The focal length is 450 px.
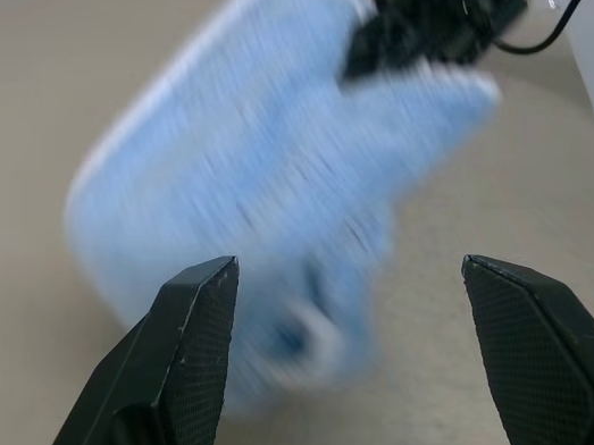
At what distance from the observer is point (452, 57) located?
18.4 cm

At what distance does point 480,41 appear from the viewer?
188mm

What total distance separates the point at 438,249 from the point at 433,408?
6.8 centimetres

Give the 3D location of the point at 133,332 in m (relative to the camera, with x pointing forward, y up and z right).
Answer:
(0.070, -0.017, -0.026)

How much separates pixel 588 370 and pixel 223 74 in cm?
14.7

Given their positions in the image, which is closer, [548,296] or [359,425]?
[548,296]

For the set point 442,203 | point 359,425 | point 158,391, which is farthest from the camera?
point 442,203

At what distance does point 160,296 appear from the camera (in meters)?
0.077

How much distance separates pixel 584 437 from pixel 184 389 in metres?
0.057

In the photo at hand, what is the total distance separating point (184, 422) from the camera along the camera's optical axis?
0.215 ft

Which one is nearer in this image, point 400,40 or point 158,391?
point 158,391

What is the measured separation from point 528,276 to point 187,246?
0.308 feet

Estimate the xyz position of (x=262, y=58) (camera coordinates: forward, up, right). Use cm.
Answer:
(16.6, 6.0, -1.3)

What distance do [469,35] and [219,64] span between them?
10.3 centimetres

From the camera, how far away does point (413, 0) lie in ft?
0.587

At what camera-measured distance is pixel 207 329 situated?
0.079 meters

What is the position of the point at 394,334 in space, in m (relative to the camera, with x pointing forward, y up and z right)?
(0.160, -0.041, 0.035)

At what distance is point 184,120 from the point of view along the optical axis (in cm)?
15.8

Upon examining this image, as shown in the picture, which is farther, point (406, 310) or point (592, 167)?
point (592, 167)

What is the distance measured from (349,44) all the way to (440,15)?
0.046 metres

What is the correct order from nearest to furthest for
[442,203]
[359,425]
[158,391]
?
[158,391] < [359,425] < [442,203]

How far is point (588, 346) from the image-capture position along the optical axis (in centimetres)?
6.3

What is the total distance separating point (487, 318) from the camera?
9.2cm
